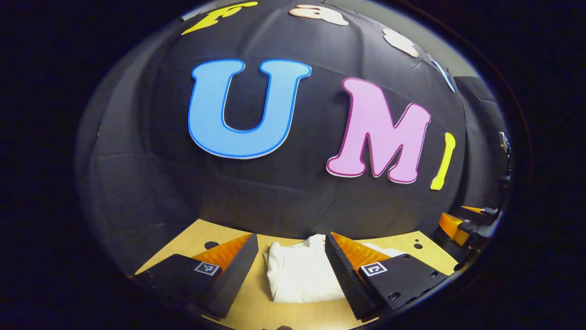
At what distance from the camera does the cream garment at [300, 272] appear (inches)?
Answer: About 12.4 in.
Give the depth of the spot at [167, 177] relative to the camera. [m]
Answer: About 0.404 m.
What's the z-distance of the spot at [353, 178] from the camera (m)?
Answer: About 0.389 m.
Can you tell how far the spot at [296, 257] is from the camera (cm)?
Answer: About 37.7 cm.
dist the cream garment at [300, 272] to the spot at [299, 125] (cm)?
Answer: About 45.5 cm.
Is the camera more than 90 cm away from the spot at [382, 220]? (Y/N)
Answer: N.
